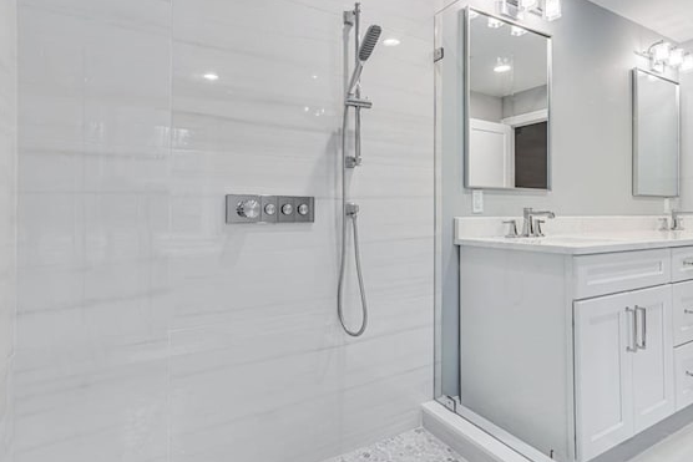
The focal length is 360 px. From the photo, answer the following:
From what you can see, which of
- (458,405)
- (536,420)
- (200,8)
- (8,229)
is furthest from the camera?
(458,405)

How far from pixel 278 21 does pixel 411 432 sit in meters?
1.89

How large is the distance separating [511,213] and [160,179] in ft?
5.33

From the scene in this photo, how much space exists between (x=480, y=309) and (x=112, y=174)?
5.28 feet

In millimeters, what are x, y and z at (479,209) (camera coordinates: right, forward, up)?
(675, 1873, 111)

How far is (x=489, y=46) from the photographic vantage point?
72.8 inches

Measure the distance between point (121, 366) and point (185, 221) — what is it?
507 millimetres

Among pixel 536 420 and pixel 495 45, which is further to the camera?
pixel 495 45

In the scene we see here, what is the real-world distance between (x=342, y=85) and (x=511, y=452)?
1610 mm

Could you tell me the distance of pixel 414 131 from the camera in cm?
174

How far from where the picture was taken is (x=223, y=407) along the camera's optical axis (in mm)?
1309

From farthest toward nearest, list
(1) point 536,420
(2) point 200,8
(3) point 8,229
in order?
(1) point 536,420, (2) point 200,8, (3) point 8,229

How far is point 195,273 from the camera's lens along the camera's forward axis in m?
1.25

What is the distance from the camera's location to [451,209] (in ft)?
5.98

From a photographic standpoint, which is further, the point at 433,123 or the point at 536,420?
the point at 433,123

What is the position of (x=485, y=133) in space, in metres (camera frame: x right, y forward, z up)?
(0.70, 1.84, 0.49)

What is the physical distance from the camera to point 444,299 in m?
1.83

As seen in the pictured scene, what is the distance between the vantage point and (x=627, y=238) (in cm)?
149

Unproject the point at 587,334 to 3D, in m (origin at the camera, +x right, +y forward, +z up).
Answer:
(0.89, 1.38, -0.38)

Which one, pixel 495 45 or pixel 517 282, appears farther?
pixel 495 45

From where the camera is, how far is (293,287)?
1.44 metres

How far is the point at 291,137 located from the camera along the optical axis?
4.66 feet

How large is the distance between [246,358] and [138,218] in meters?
0.63
